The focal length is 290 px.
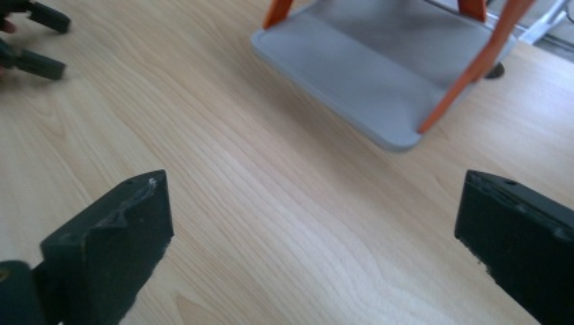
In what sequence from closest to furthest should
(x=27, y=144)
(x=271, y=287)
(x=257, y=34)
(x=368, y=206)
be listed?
(x=271, y=287) → (x=368, y=206) → (x=27, y=144) → (x=257, y=34)

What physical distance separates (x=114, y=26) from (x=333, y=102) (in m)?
0.330

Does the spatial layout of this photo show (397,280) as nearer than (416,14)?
Yes

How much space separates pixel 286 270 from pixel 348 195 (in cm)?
8.6

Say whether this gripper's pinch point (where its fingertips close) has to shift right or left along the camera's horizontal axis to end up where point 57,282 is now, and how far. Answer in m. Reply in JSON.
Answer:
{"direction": "left", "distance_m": 0.051}

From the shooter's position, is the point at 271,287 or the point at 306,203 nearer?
the point at 271,287

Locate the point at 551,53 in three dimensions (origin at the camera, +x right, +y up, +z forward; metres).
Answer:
(0.333, 0.138, 0.366)

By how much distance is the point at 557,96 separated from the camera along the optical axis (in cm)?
32.8

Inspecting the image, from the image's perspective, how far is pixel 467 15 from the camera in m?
0.392

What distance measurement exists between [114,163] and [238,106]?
138 millimetres

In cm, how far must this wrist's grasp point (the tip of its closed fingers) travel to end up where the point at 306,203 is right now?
15.4

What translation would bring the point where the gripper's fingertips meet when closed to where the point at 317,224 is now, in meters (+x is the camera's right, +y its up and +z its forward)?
(0.018, -0.044, 0.141)

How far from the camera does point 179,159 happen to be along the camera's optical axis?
29.0cm

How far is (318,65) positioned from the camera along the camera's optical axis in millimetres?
348

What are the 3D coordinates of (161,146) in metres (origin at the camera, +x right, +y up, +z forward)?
(-0.126, 0.017, 0.297)

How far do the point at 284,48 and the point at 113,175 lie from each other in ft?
0.792

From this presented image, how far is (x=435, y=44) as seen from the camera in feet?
1.200

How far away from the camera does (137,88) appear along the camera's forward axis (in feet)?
1.125

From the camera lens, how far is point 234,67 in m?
0.360

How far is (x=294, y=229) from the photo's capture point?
0.823 feet

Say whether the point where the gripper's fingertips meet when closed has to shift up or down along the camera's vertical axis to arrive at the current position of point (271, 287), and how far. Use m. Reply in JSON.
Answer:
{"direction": "down", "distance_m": 0.088}

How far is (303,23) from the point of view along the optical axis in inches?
15.34

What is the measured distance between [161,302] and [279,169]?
14.6 cm

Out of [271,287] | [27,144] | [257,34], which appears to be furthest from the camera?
[257,34]

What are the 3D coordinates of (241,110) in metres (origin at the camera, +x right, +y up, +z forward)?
(-0.048, 0.058, 0.323)

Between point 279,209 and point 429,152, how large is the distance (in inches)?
6.33

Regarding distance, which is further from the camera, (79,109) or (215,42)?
(215,42)
